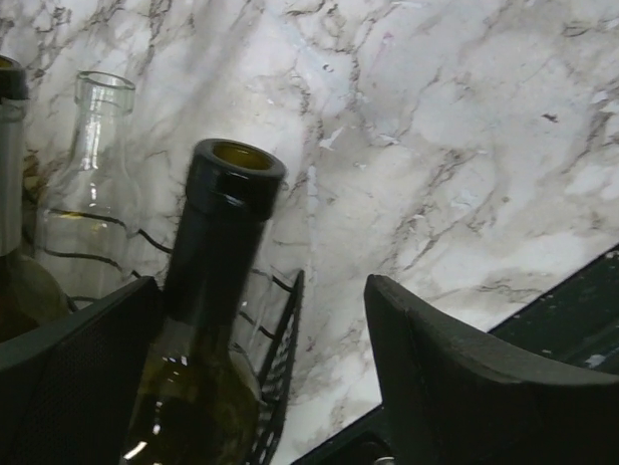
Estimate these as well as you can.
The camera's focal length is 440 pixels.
Input: How distant is the wine bottle at (194, 422) from the gripper fingertips?
[1] 5 centimeters
[2] 10 centimeters
Output: 1
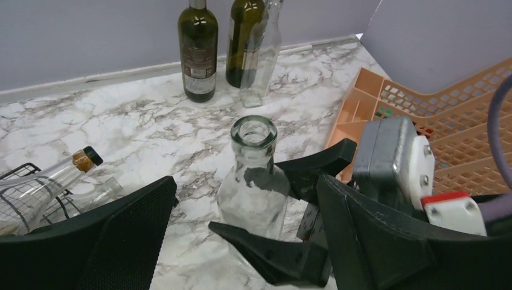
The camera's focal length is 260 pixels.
Input: How distant is the bottle at (198, 26) from the gripper fingertips?
[1] 40 centimeters
[2] 66 centimeters
[3] 111 centimeters
[4] 24 centimeters
Output: 1
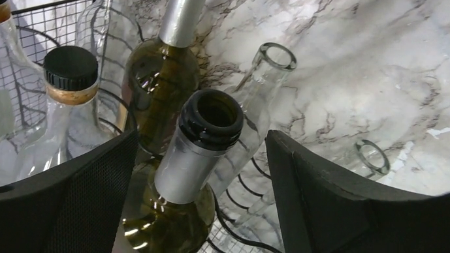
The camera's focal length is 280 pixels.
Input: How distant is the wine bottle at (160, 79) from the gripper fingertips?
[1] 23 centimeters
[2] 13 centimeters
[3] 41 centimeters
Output: 2
